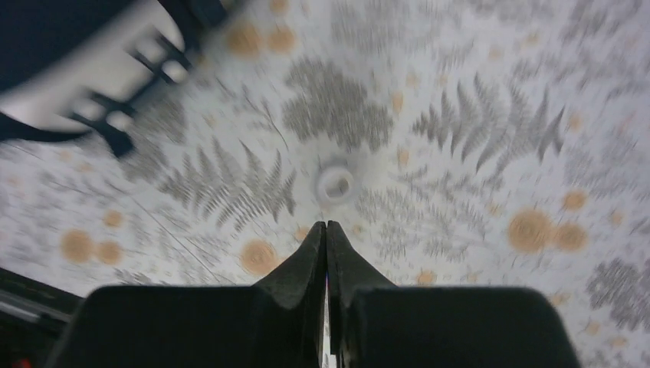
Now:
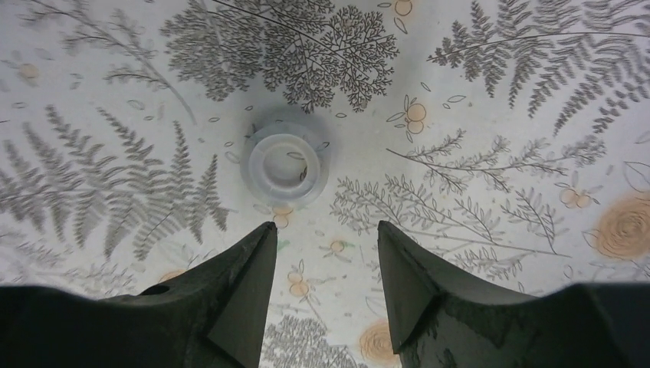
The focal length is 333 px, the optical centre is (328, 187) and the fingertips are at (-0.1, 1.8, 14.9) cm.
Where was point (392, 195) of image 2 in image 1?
[390, 200]
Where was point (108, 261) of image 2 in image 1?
[218, 231]
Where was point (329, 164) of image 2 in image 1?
[357, 180]
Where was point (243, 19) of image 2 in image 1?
[320, 104]
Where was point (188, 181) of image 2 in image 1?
[278, 185]
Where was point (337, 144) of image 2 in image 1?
[362, 170]
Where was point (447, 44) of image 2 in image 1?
[418, 124]
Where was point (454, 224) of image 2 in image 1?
[425, 222]
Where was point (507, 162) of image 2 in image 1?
[452, 185]
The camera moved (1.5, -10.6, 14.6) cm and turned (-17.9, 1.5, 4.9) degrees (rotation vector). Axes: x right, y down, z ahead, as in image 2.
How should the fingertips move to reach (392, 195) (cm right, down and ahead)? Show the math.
Same point in image 1: (390, 200)
Lens distortion: small
Corrected for the turn = (390, 200) rotated by (17.9, -1.5, -4.9) degrees = (380, 89)
Parallax in y = 89 - 195 = -106 px
Pixels from centre = 89 - 187 = -98 px
Depth = (focal length × move down - pixels from centre × move ahead) / parallax = (333 × (-10.6) - (-98) × 14.6) / (-106) = (-3529.8 - (-1430.8)) / (-106) = -2099 / (-106) = 19.8 cm
Right of the camera = (x - centre x) × depth / focal length = (392 - 328) × 19.8 / 333 = 3.8 cm
Down from the camera = (y - centre y) × depth / focal length = (195 - 187) × 19.8 / 333 = 0.5 cm
Offset = (right, down, depth) - fingertips = (3.8, 0.5, 19.8) - (-0.1, 1.8, 14.9) = (3.9, -1.3, 4.9) cm
Between the fingers? no
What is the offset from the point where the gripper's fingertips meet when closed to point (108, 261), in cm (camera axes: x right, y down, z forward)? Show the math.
Same point in image 1: (218, 231)
Lens distortion: small
Corrected for the turn = (218, 231) rotated by (17.9, -1.5, -4.9) degrees = (208, 136)
Parallax in y = 136 - 261 = -125 px
Pixels from centre = 136 - 187 = -51 px
Depth = (focal length × move down - pixels from centre × move ahead) / parallax = (333 × (-10.6) - (-51) × 14.6) / (-125) = (-3529.8 - (-744.6)) / (-125) = -2785.2 / (-125) = 22.3 cm
Right of the camera ≈ -15.0 cm
Down from the camera ≈ 5.0 cm
Offset = (right, down, depth) - fingertips = (-15.0, 5.0, 22.3) - (-0.1, 1.8, 14.9) = (-14.9, 3.2, 7.4) cm
Between the fingers? no
